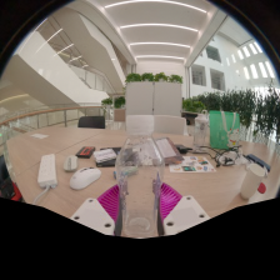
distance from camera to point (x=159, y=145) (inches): 22.4
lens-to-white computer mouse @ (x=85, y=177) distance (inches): 11.3
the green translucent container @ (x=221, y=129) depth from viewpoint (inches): 22.2
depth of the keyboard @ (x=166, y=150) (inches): 20.2
